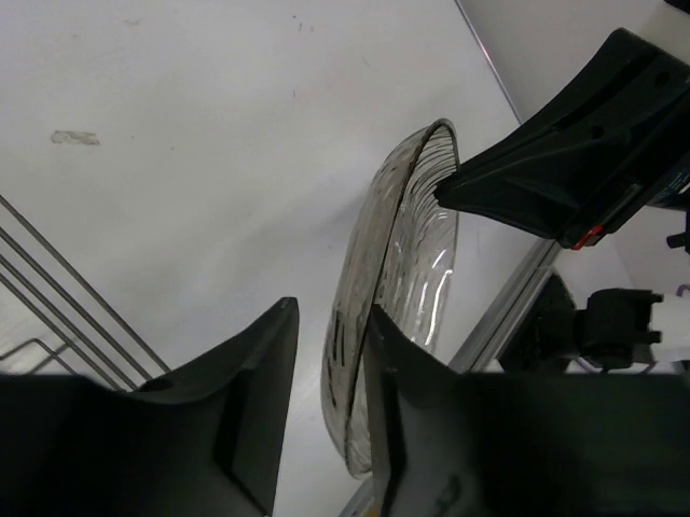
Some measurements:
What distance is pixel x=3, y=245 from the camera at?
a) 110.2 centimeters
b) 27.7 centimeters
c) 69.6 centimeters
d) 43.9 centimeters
b)

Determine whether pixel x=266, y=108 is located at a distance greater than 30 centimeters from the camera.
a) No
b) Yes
b)

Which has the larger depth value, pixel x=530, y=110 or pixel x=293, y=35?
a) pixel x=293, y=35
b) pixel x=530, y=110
b)

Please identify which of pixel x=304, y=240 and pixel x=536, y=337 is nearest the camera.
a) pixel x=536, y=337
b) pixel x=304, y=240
b)

